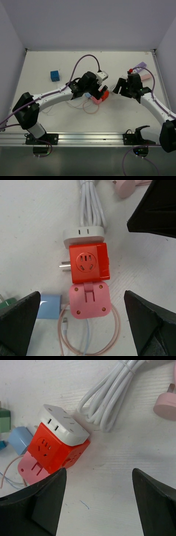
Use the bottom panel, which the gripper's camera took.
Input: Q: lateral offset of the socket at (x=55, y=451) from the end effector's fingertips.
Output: 5.9 cm to the left or so.
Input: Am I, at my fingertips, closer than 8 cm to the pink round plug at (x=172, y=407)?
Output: No.
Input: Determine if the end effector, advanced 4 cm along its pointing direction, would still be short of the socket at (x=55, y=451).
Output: Yes.
